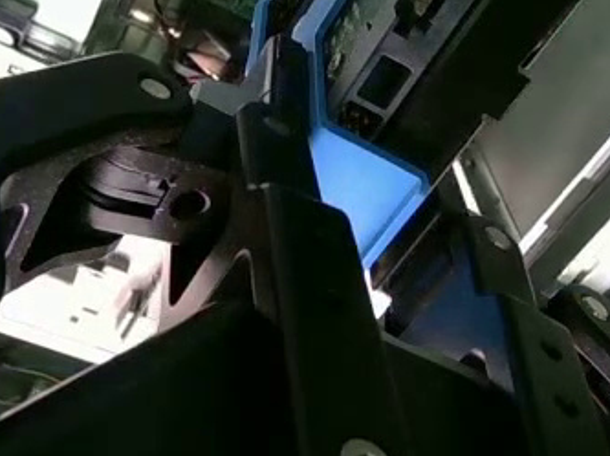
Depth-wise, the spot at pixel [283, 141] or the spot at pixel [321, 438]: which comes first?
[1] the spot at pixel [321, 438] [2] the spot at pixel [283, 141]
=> [1] the spot at pixel [321, 438]
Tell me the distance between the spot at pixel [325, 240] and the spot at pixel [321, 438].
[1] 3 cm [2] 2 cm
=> [1] 3 cm
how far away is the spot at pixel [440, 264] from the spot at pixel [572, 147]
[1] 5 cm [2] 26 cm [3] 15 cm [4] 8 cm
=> [2] 26 cm
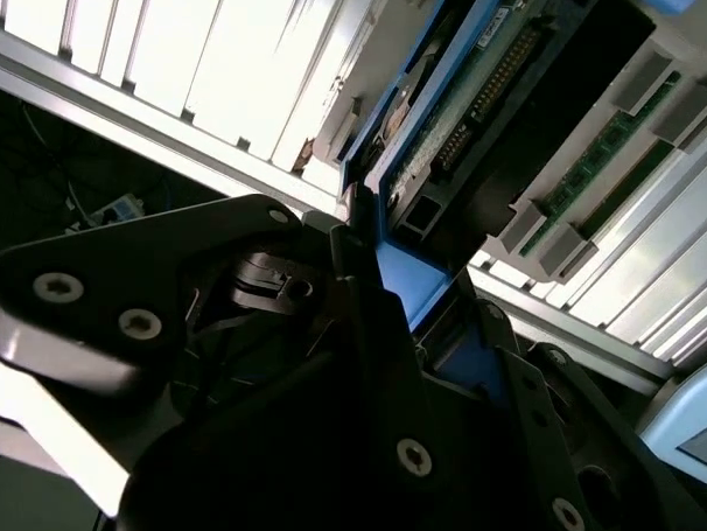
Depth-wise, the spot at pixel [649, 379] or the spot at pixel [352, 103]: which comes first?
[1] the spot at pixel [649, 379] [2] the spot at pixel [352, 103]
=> [2] the spot at pixel [352, 103]
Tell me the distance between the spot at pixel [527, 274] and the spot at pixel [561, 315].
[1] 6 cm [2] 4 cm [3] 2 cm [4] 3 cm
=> [1] 6 cm
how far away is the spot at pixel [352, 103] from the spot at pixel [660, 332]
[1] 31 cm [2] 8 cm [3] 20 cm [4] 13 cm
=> [1] 31 cm
